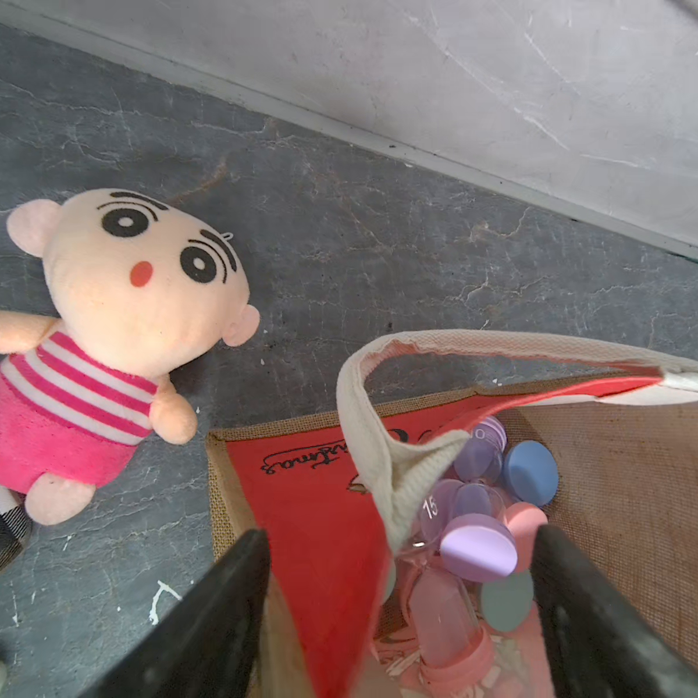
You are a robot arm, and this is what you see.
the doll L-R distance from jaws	Left: 161 mm.
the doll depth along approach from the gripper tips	134 mm.
